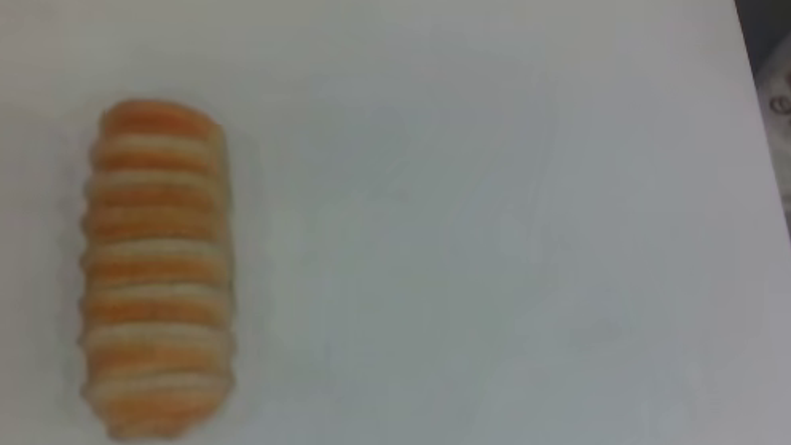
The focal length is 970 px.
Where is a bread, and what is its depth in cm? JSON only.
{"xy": [158, 268], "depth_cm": 39.1}
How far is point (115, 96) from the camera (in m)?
0.457
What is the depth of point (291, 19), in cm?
47.6
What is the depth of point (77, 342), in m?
0.422
